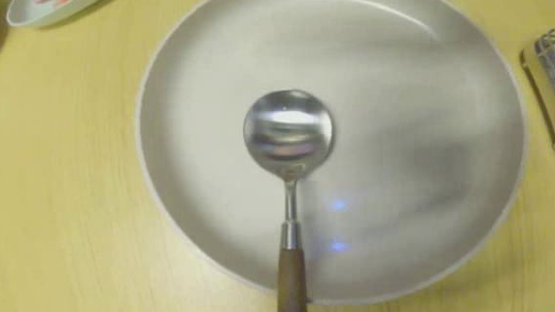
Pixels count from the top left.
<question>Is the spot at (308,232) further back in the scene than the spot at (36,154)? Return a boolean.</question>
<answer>false</answer>
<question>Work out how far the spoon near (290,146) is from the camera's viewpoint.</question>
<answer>154 mm</answer>
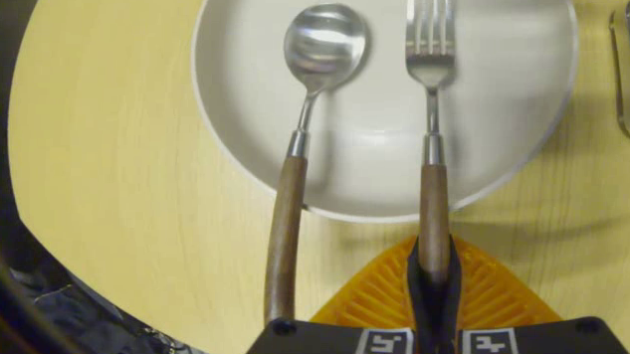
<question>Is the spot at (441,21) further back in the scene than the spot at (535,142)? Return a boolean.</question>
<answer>true</answer>
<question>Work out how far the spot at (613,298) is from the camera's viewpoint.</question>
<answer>129 mm</answer>
